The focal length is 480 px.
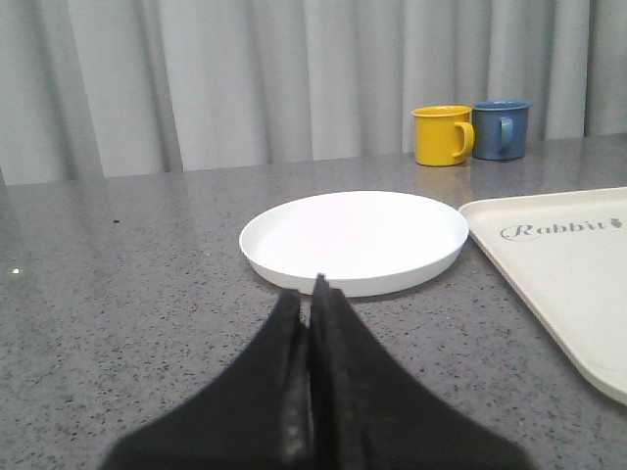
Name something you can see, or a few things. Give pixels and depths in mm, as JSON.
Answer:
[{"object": "round white plate", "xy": [355, 240], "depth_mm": 421}]

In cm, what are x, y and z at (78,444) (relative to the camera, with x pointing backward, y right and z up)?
(-22.4, -10.9, -10.7)

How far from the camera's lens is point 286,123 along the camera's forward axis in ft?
2.358

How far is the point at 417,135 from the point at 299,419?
0.598m

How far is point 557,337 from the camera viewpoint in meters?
0.248

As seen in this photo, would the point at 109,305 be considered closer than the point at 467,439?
No

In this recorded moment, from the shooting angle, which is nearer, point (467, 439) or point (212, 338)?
point (467, 439)

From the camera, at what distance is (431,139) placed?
616 mm

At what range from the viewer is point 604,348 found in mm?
250

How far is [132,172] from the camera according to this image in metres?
0.727

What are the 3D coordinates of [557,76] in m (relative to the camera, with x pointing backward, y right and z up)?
(-0.688, 0.346, 0.194)

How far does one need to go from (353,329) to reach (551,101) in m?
0.721

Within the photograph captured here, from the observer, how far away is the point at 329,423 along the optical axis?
8.0cm

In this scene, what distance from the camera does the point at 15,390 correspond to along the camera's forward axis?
0.873 ft

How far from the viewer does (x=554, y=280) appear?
0.316m

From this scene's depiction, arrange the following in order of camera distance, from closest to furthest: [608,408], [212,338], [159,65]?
[608,408] < [212,338] < [159,65]

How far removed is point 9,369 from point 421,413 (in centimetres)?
30.0
